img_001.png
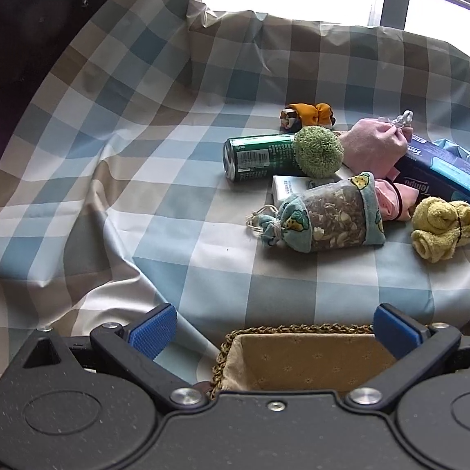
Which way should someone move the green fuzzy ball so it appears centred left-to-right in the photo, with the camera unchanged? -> Left.
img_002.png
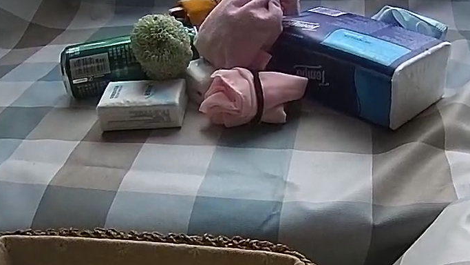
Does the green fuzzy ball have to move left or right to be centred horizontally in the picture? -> Right.
